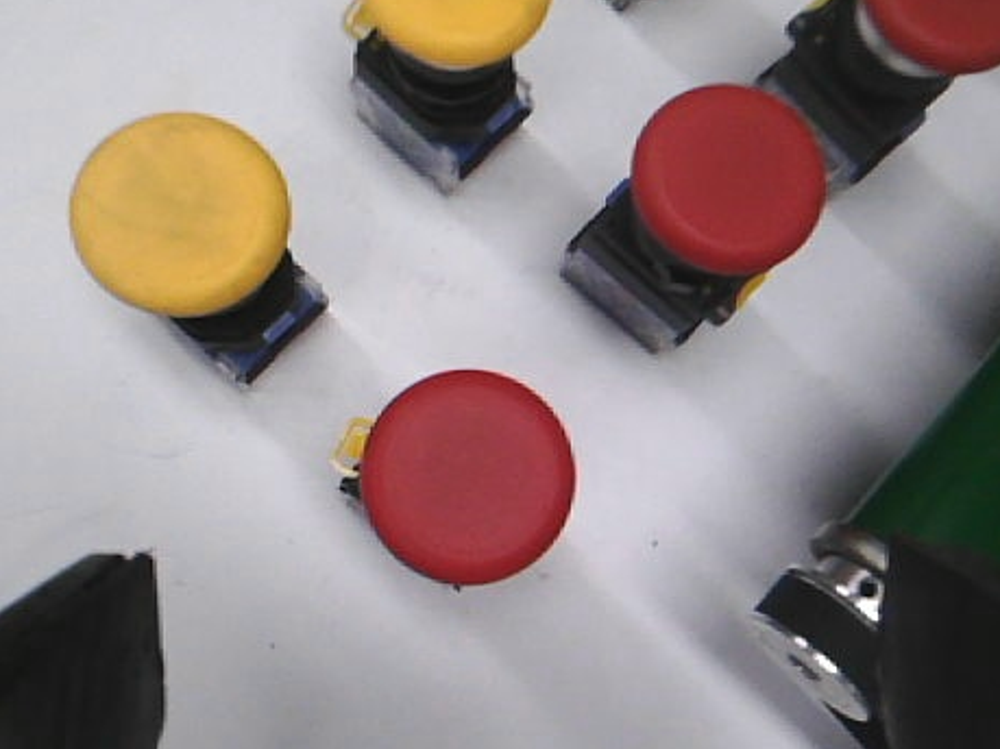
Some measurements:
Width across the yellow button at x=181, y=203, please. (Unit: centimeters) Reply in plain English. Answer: The estimated width of the yellow button at x=181, y=203 is 3.8 cm.
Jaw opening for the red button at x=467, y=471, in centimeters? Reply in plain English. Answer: The real width of the red button at x=467, y=471 is roughly 3.8 cm.
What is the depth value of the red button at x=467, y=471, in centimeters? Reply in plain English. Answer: The red button at x=467, y=471 sits 19.0 cm from the camera.
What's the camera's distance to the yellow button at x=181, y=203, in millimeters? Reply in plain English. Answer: In camera coordinates, the yellow button at x=181, y=203 has a depth of 193 mm.
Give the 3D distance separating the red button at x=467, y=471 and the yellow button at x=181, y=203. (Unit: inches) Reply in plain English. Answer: A string stretched from the red button at x=467, y=471 to the yellow button at x=181, y=203 would measure 2.8 in.
